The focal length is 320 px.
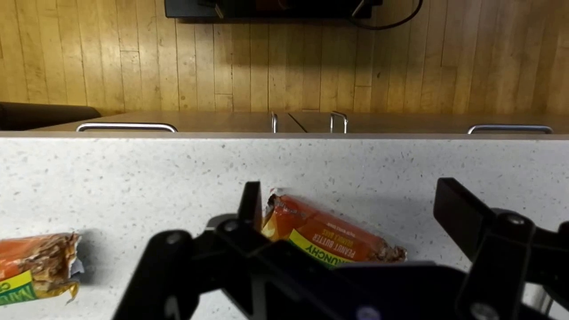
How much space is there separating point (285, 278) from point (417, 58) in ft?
3.83

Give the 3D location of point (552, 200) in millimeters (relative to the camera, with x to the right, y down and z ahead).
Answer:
(218, 36, 268)

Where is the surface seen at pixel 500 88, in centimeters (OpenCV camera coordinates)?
(74.6, -23.7, 113.8)

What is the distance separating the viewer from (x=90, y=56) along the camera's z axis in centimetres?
103.2

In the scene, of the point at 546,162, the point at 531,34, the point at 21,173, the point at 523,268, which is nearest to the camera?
the point at 523,268

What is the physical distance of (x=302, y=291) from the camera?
78mm

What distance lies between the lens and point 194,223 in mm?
249

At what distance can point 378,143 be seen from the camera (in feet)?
0.81

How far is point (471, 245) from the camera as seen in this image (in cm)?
12.8

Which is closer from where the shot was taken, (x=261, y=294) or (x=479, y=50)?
(x=261, y=294)

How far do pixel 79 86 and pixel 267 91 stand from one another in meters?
0.61

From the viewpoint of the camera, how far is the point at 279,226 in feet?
0.75

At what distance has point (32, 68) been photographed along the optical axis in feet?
3.37

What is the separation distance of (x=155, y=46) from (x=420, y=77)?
886mm

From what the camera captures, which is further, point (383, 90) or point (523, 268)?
point (383, 90)

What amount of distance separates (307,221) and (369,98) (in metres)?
0.95

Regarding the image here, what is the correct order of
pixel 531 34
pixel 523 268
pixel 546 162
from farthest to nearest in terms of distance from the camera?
pixel 531 34
pixel 546 162
pixel 523 268

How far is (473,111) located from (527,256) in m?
1.23

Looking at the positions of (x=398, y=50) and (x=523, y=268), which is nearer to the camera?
(x=523, y=268)

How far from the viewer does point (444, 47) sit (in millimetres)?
1100

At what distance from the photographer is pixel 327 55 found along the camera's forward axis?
42.41 inches

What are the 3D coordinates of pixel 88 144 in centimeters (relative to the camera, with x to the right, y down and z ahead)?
(-14.2, -0.9, 23.2)

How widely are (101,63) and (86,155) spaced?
0.97 meters
